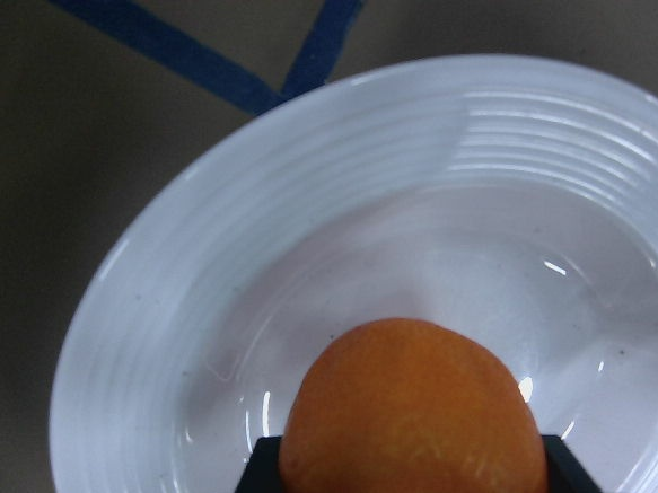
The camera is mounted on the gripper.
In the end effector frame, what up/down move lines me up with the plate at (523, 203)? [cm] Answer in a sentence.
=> The plate at (523, 203) is 7.8 centimeters up.
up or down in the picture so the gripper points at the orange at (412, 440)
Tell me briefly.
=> Up, as the camera sees it.
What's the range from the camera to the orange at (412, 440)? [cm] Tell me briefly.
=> 12.0 centimeters or so.
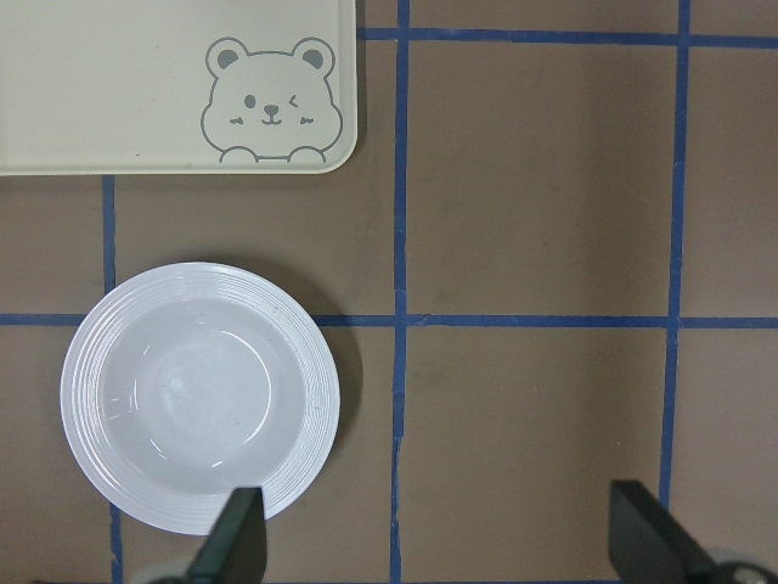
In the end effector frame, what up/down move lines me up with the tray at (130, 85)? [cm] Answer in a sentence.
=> The tray at (130, 85) is 19.2 centimeters up.
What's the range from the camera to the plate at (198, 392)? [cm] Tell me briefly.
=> 48.1 centimeters or so.
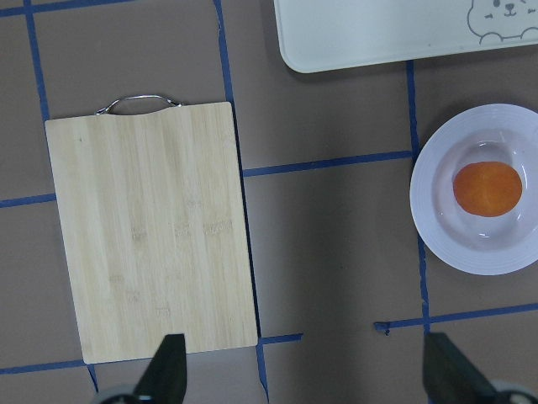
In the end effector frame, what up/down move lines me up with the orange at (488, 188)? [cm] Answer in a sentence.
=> The orange at (488, 188) is 4.0 centimeters up.
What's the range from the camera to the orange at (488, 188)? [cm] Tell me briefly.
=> 46.8 centimeters or so.
